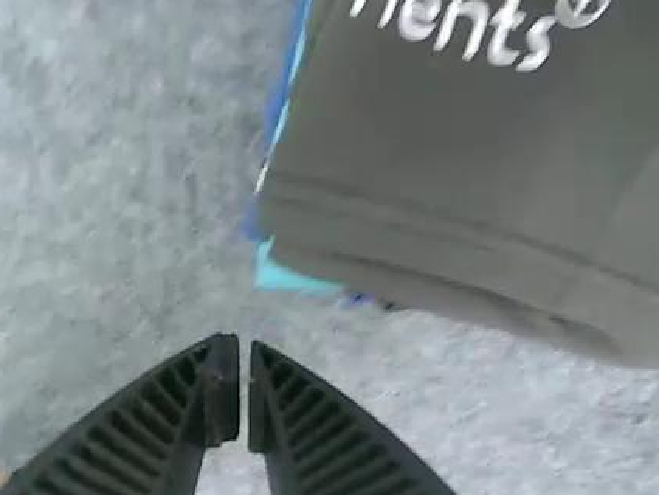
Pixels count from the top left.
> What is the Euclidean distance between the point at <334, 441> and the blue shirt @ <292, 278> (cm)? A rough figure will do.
approx. 12 cm
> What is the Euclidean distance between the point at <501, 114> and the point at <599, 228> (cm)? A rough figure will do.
approx. 4 cm
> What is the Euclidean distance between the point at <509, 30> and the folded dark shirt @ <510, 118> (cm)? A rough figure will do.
approx. 2 cm
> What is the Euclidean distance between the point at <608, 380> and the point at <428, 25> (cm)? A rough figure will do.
approx. 17 cm
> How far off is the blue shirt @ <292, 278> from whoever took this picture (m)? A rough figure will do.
approx. 0.22 m
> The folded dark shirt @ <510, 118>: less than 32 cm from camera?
yes
